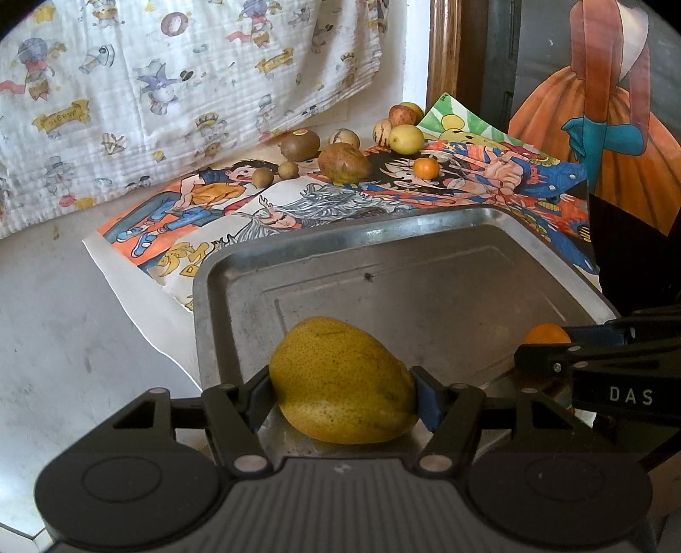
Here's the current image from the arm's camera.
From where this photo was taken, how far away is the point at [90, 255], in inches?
Looks like 11 in.
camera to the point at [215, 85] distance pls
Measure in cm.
33 cm from the camera.
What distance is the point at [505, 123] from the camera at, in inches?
29 in or so.
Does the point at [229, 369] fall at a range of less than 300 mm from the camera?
yes
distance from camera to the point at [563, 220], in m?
Roughly 0.34 m from the viewpoint.
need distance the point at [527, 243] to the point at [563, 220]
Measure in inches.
Somewhere around 6 in.
